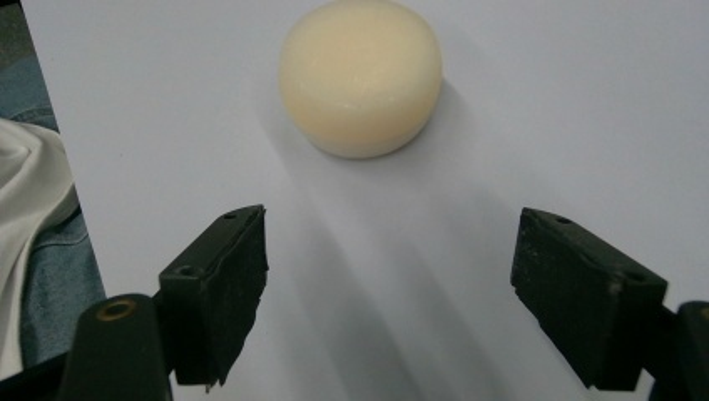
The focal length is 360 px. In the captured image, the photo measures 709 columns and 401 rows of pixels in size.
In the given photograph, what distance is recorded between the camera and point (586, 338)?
72 mm

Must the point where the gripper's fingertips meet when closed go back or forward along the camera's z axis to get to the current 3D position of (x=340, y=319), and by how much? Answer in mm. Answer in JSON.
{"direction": "forward", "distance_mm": 19}

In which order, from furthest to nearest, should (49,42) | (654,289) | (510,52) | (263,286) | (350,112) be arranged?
(49,42) → (510,52) → (350,112) → (263,286) → (654,289)

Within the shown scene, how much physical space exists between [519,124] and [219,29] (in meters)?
0.164

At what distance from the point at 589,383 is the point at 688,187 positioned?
0.398 ft

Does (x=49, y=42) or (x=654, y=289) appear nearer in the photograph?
(x=654, y=289)

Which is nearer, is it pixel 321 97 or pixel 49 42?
pixel 321 97

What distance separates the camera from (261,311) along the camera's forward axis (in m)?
0.134

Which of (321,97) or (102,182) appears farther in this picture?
(102,182)

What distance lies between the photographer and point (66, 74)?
0.191 meters

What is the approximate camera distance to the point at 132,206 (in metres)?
0.156

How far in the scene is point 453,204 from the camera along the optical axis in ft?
0.483

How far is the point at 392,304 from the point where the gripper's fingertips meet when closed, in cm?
3.6

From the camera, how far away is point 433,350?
4.93 inches

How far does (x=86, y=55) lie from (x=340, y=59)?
15.7 cm

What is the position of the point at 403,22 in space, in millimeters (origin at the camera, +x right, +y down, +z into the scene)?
(20, -69, 139)

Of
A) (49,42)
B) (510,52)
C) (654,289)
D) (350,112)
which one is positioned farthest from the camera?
(49,42)

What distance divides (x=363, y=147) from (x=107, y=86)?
0.143 m

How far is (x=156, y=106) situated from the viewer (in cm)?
17.8

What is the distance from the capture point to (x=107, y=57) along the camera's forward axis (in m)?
0.194

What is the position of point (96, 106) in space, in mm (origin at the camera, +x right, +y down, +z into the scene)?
(-129, -48, 181)

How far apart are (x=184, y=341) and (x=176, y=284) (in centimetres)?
1.1

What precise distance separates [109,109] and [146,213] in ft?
0.215

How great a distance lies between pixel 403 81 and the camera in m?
0.133

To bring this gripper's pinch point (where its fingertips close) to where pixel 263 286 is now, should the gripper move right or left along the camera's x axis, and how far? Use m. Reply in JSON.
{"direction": "left", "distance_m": 0.031}

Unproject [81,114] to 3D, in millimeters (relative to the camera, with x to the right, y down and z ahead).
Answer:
(-135, -43, 179)

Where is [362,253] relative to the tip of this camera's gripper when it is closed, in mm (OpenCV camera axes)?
(-6, 12, 29)
